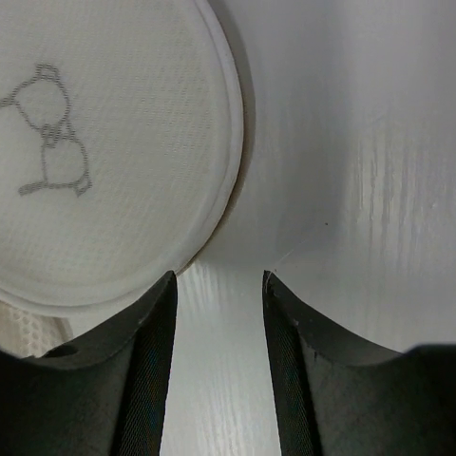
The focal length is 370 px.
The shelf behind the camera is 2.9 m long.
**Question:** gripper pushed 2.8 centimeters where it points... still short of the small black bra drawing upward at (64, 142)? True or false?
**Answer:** True

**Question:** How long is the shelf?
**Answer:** 2.9 m

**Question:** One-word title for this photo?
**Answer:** Mesh

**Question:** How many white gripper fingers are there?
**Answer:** Two, but they're black.

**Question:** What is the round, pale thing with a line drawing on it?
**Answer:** It looks like a laundry bag for bras.

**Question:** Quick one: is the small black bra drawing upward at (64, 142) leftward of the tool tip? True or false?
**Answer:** True

